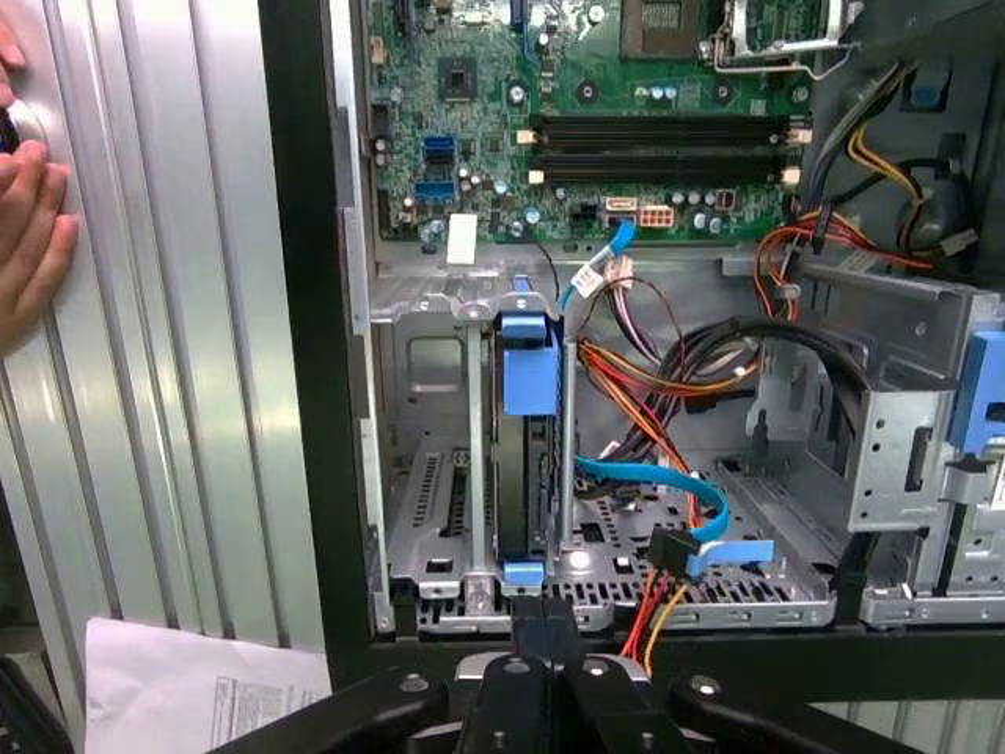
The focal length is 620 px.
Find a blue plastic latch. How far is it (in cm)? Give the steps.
Location: (979, 417)
Edges: (977, 333), (977, 453)
Span in the image = 453 - 333 = 120 px
Physical span ≈ 4.6 cm
Depth = focal length × physical span / span in the image = 620 × 4.6 / 120 = 23.8 cm
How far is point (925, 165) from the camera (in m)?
0.361
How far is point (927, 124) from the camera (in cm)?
35.7
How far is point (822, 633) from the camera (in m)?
0.257
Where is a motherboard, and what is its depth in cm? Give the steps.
Location: (553, 118)
Edges: (369, 122), (807, 122)
Span in the image = 807 - 369 = 438 px
Physical span ≈ 23.9 cm
Depth = focal length × physical span / span in the image = 620 × 23.9 / 438 = 33.8 cm
